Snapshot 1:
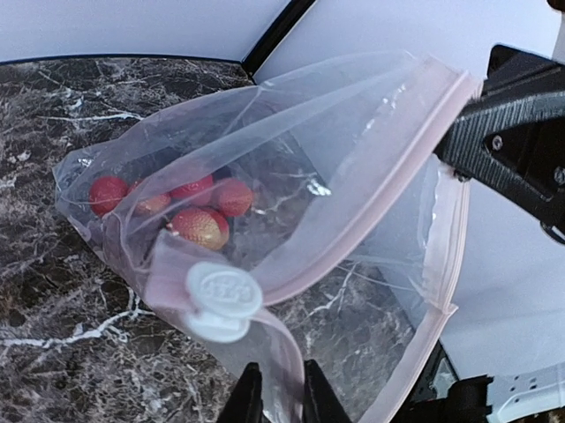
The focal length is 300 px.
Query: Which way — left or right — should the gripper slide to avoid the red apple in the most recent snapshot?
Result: right
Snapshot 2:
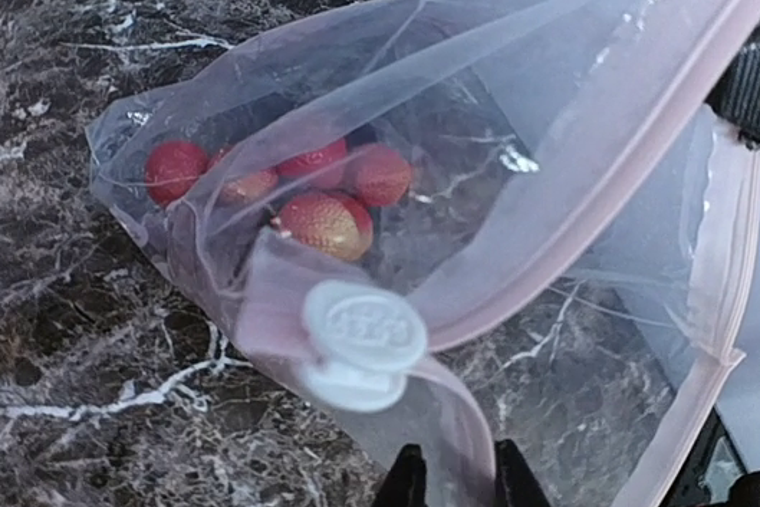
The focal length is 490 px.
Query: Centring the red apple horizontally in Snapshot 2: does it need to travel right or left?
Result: right
